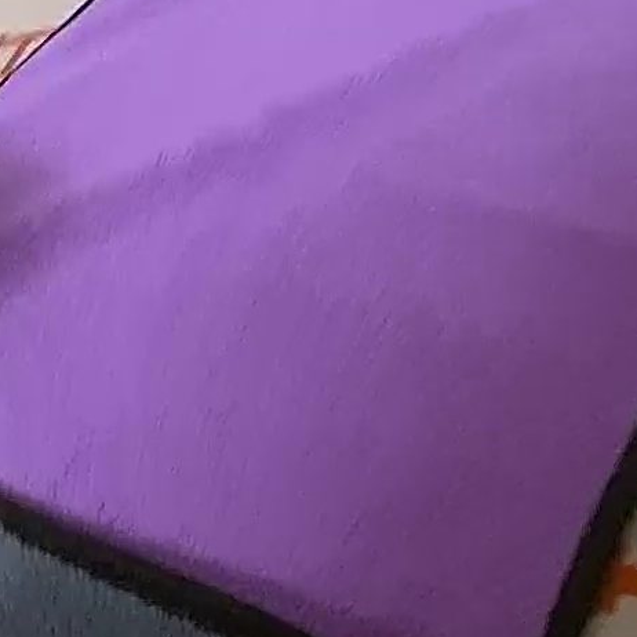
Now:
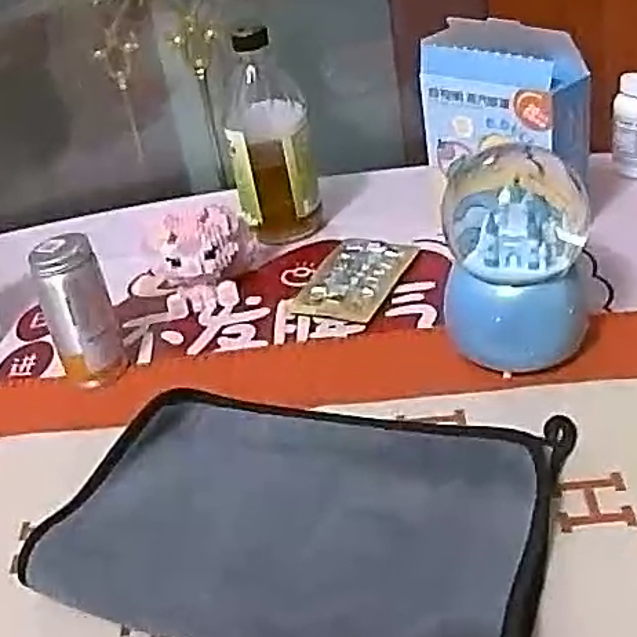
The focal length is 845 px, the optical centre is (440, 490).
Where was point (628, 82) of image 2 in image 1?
out of view
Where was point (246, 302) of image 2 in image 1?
out of view
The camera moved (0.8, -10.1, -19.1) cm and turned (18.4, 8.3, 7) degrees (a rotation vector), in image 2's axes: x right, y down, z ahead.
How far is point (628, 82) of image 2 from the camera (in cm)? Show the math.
In image 1: out of view, so can't triangulate
Depth by eye ≈ 72.5 cm
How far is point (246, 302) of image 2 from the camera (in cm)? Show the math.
In image 1: out of view, so can't triangulate
Depth by eye ≈ 67.6 cm
